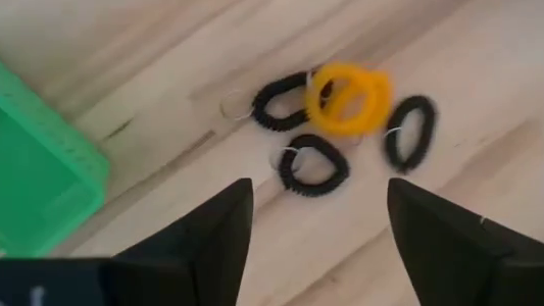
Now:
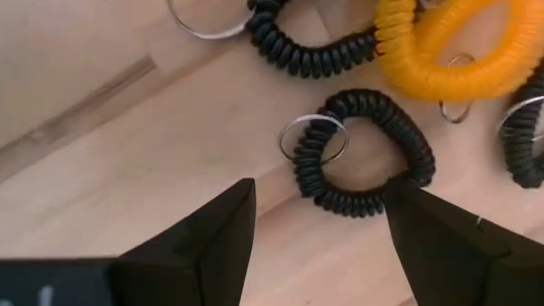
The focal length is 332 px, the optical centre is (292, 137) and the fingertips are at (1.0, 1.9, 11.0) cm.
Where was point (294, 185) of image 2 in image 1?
[281, 184]
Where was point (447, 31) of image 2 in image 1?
[339, 106]
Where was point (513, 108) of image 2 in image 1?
[384, 135]
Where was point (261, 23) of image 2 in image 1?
[258, 111]
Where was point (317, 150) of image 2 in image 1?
[289, 165]
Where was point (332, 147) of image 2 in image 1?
[296, 162]
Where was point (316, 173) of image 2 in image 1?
[291, 177]
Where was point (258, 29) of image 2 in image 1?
[257, 113]
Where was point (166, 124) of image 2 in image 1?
[220, 158]
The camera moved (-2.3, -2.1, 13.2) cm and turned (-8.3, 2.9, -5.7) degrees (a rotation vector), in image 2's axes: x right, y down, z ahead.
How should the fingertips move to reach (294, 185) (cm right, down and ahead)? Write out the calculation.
In image 1: (281, 184)
Lens distortion: small
Corrected for the turn = (281, 184) rotated by (8.3, -2.9, 5.7) degrees = (262, 134)
Shift in y = 134 − 185 = -51 px
Pixels from centre = 134 − 137 = -3 px
Depth = (focal length × move down − pixels from centre × move ahead) / shift = (332 × (-2.1) − (-3) × 13.2) / (-51) = (-697.2 − (-39.6)) / (-51) = -657.6 / (-51) = 12.9 cm
Right of the camera = (x − centre x) × depth / focal length = (294 − 292) × 12.9 / 332 = 0.1 cm
Down from the camera = (y − centre y) × depth / focal length = (185 − 137) × 12.9 / 332 = 1.9 cm
From the fingertips = (right, down, depth) − fingertips = (0.1, 1.9, 12.9) − (1.0, 1.9, 11.0) = (-0.9, 0.0, 1.9) cm
Between the fingers? no
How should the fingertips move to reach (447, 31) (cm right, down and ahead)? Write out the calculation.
In image 1: (339, 106)
Lens distortion: small
Corrected for the turn = (339, 106) rotated by (8.3, -2.9, 5.7) degrees = (328, 61)
Shift in x = 328 − 447 = -119 px
Pixels from centre = 328 − 292 = 36 px
Depth = (focal length × move right − pixels from centre × move ahead) / shift = (332 × (-2.3) − 36 × 13.2) / (-119) = (-763.6 − 475.2) / (-119) = -1238.8 / (-119) = 10.4 cm
Right of the camera = (x − centre x) × depth / focal length = (447 − 292) × 10.4 / 332 = 4.9 cm
Down from the camera = (y − centre y) × depth / focal length = (31 − 137) × 10.4 / 332 = -3.3 cm
From the fingertips = (right, down, depth) − fingertips = (4.9, -3.3, 10.4) − (1.0, 1.9, 11.0) = (3.9, -5.2, -0.6) cm
Between the fingers? no
